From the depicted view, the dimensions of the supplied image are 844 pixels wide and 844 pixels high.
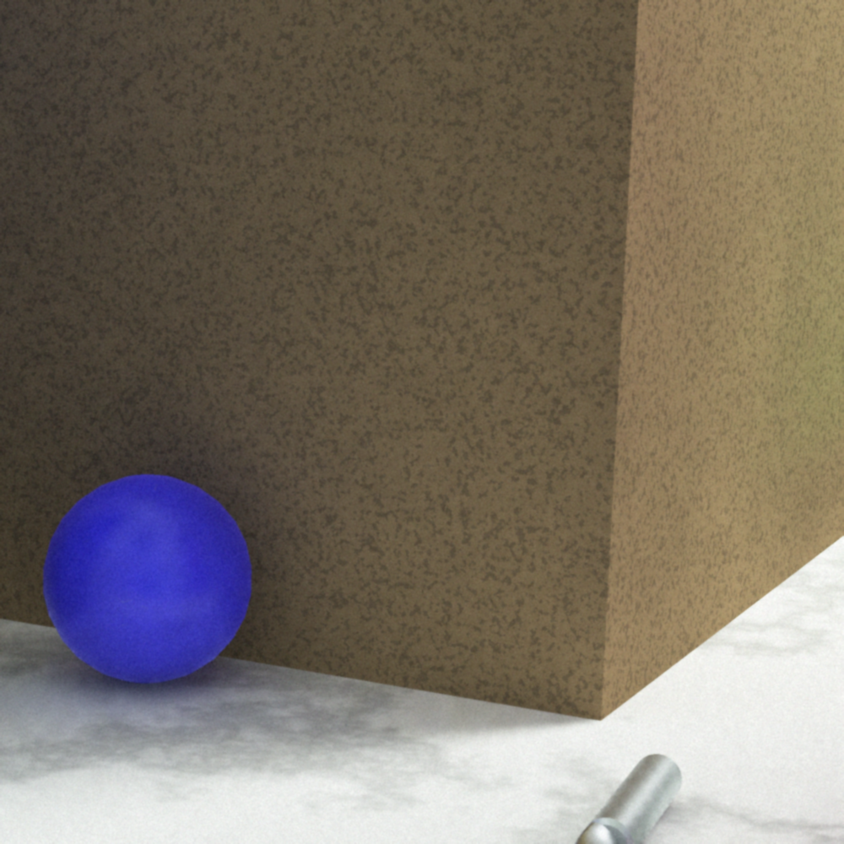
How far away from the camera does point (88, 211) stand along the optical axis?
0.50 m

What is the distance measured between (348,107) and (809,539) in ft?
0.66

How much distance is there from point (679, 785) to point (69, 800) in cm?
10.9

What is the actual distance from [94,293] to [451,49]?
0.325 ft

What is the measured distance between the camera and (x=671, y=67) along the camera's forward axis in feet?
1.52

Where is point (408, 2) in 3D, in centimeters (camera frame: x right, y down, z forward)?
(-0.3, -8.3, 46.1)

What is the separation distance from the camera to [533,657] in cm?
47.2

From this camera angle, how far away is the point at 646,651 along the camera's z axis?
1.607 ft

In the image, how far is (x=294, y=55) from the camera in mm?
474

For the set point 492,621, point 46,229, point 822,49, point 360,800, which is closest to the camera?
point 360,800

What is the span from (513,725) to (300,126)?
129 millimetres

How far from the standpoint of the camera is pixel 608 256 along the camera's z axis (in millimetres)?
452

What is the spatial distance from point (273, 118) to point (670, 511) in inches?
4.63

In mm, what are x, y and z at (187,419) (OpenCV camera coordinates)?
(-50, -1, 497)

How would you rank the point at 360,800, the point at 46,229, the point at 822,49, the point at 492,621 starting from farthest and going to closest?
the point at 822,49
the point at 46,229
the point at 492,621
the point at 360,800

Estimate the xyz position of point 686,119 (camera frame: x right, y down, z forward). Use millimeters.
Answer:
(54, -62, 476)

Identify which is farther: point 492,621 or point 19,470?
point 19,470

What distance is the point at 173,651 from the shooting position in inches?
18.34

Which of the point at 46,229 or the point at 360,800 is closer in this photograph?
the point at 360,800

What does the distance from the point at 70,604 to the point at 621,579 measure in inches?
4.36

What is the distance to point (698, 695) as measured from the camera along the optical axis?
48.7cm

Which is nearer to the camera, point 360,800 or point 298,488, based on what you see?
point 360,800

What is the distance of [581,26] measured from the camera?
447 millimetres
